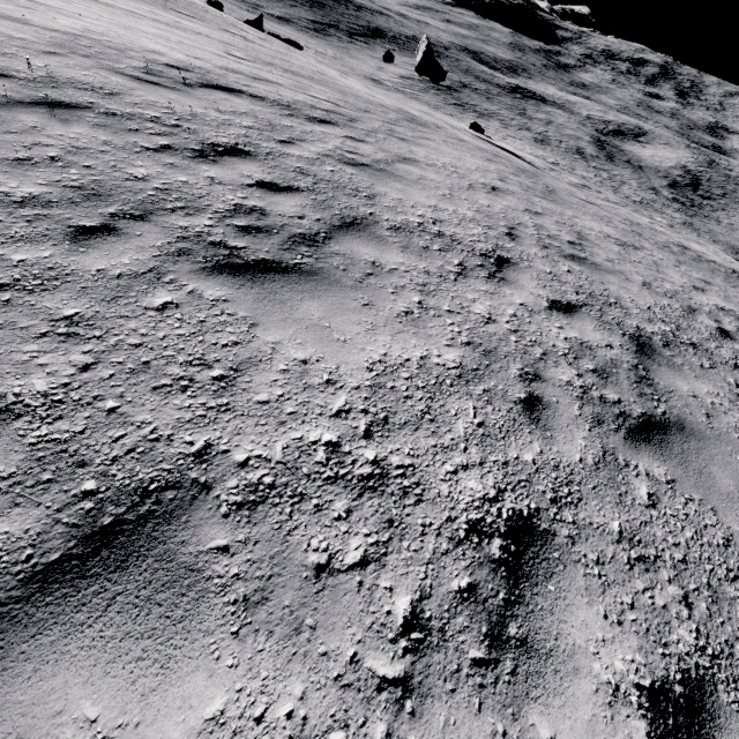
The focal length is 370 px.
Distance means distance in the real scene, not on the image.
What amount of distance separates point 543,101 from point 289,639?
99.1 meters

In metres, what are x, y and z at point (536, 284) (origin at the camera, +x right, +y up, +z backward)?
(2.33, 1.18, -5.15)

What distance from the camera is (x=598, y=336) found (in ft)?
15.3

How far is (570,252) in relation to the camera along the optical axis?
6.82 meters

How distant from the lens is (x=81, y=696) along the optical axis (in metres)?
1.37

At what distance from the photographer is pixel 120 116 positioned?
198 inches

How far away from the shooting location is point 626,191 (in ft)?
150

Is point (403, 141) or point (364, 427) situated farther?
point (403, 141)

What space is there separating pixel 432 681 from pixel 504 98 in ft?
269

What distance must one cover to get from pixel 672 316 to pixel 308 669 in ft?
23.7

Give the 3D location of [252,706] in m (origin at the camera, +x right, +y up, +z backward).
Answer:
(-0.47, -1.34, -1.48)

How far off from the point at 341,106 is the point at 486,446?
11386 mm

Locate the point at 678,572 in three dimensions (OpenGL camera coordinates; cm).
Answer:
(212, -139, -254)

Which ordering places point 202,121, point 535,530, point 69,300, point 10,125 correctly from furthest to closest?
point 202,121 > point 10,125 > point 69,300 > point 535,530

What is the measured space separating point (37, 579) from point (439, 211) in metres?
6.18

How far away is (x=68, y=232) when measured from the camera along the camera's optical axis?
3.10 metres

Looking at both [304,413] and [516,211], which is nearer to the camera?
[304,413]

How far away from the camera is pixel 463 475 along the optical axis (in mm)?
2541

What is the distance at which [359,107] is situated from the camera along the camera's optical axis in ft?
37.9

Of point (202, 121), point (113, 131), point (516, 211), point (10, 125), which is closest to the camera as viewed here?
point (10, 125)

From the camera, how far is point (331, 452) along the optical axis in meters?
2.38

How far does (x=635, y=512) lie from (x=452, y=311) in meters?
2.37

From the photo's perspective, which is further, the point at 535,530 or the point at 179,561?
the point at 535,530
